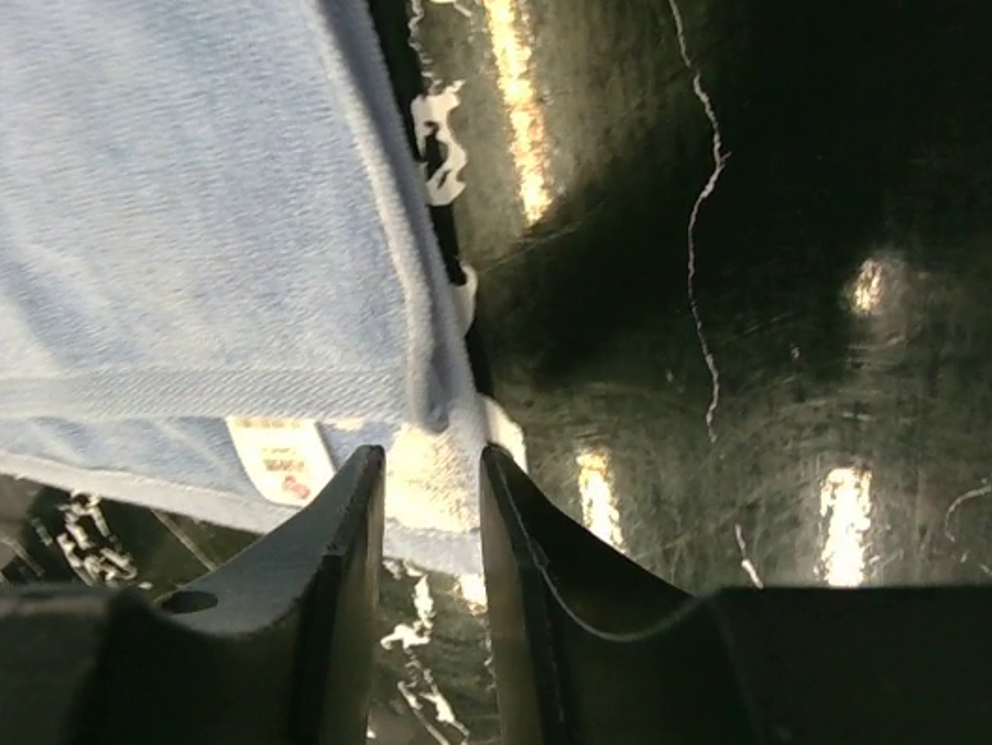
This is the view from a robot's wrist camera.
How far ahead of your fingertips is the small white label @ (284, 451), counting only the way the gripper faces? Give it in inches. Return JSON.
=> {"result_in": 1.2}
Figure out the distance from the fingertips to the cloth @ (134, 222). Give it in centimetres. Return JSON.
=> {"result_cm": 9.6}
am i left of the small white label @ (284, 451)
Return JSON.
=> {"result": false}
